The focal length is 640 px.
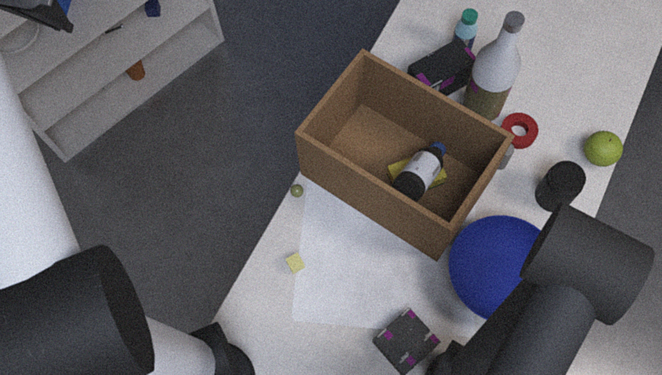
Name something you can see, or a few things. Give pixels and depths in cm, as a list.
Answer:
- box (406,341): 106.3 cm
- bottle (467,27): 121.6 cm
- block (295,262): 112.3 cm

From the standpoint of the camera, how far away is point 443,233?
1.015m

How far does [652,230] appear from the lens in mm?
2004

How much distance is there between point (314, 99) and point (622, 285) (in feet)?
5.799

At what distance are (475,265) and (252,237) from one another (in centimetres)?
102.1

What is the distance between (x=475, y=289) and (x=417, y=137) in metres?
0.310

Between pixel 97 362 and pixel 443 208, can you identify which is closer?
pixel 97 362

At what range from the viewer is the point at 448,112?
109.8 centimetres

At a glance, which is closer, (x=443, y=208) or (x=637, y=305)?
(x=443, y=208)

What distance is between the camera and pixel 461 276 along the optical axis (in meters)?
1.117

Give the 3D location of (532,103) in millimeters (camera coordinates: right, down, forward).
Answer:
(397, -165, 1263)

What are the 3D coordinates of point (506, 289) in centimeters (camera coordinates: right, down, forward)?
(30.5, 17.7, 111.8)

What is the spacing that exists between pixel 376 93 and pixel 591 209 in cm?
44.7

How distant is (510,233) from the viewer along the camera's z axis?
113.7cm

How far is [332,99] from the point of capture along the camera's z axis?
110.4 cm

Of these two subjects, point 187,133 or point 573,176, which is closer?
point 573,176

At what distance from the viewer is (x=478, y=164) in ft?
3.863

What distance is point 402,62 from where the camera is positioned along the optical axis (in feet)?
4.284
